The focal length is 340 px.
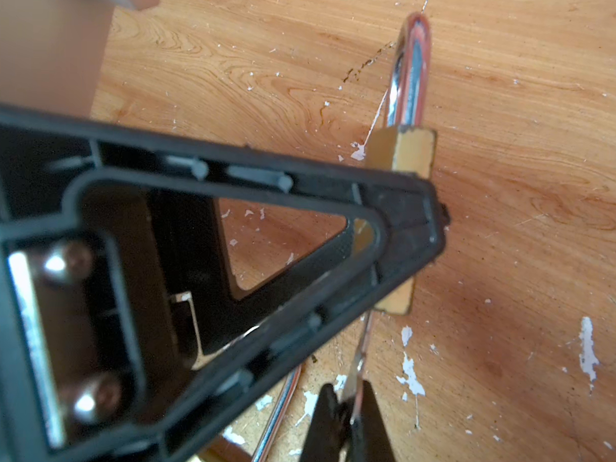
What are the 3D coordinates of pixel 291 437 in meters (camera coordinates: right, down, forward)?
(-0.007, 0.102, 0.191)

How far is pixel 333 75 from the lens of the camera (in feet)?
0.947

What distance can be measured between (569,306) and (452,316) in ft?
0.202

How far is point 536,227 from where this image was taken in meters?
0.192

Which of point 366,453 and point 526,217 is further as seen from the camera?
point 526,217

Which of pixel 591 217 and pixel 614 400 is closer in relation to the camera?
pixel 614 400

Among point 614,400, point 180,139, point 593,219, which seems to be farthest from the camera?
point 593,219

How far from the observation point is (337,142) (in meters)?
0.260

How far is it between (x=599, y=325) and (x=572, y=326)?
1.3cm

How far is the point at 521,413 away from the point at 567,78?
215 millimetres

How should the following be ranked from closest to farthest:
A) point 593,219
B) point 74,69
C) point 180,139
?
point 180,139
point 74,69
point 593,219

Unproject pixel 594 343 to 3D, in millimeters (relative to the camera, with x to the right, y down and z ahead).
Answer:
(147, 54, 163)

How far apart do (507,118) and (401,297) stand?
0.212 m

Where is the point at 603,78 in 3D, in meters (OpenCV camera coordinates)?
(0.211, -0.102, 0.214)

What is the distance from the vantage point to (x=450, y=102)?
0.799 feet

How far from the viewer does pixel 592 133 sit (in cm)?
20.2

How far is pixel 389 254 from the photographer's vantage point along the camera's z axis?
0.070m

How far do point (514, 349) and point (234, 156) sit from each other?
17.9 cm

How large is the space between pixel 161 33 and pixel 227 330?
384 millimetres

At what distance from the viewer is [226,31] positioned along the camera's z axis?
35.7 centimetres

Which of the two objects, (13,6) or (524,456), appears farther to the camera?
(524,456)

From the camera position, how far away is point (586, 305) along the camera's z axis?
0.170m

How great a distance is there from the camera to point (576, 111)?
21.1 cm
